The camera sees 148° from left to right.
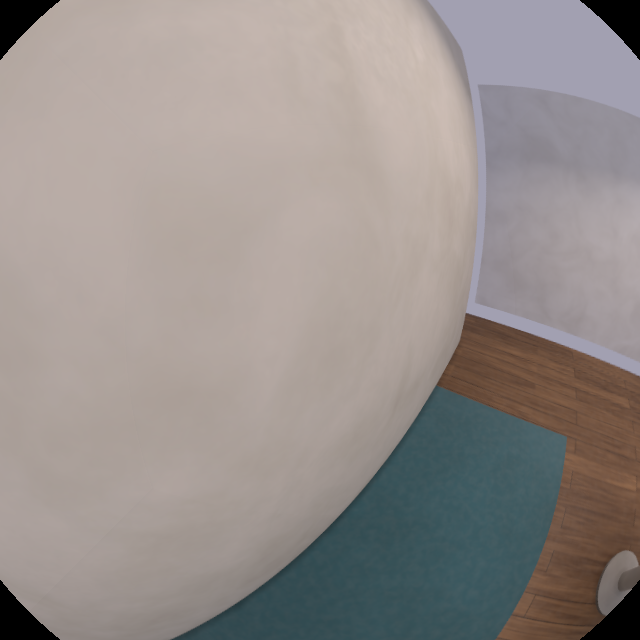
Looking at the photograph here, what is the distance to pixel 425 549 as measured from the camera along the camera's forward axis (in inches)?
30.47

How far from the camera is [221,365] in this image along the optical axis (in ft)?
1.033

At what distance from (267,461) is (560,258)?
2.935 metres

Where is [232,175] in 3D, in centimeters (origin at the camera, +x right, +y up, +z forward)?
(-10.3, 17.0, 24.6)

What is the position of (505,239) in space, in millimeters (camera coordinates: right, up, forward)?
(1940, 842, 1997)

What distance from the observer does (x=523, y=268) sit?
1979mm

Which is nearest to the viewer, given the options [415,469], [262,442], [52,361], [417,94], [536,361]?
[52,361]

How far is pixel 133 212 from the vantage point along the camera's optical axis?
0.180 m

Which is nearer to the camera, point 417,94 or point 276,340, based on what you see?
point 276,340

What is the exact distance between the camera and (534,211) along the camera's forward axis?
1.626 meters

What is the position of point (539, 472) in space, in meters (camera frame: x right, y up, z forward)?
(1.351, -0.939, 0.888)

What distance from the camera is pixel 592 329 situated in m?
1.536

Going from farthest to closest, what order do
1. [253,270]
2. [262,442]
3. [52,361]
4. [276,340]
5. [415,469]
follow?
[415,469], [262,442], [276,340], [253,270], [52,361]

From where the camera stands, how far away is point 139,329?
0.219 meters

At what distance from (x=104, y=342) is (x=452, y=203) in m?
1.197

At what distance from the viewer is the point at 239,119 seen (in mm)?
221

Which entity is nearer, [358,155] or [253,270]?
[253,270]

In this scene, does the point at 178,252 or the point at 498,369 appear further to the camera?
the point at 498,369

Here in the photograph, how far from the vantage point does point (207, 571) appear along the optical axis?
0.389m

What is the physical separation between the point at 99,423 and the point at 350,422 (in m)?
0.631

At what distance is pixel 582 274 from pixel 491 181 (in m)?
1.363

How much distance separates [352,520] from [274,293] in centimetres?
128.7

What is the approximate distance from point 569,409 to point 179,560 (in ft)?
7.934
